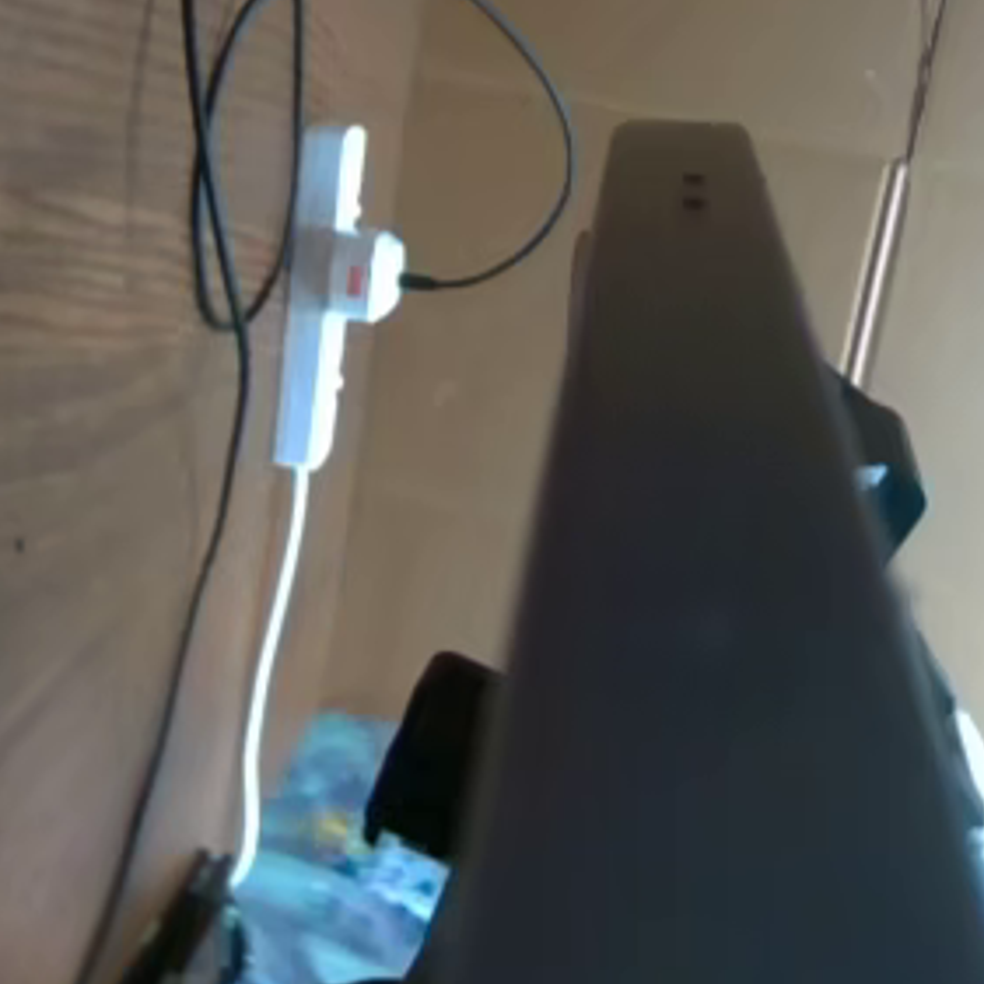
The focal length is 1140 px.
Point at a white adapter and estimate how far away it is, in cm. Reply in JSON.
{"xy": [341, 288], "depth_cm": 64.5}
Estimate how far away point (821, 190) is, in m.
1.020
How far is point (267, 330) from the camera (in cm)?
62.8
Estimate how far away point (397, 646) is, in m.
1.095
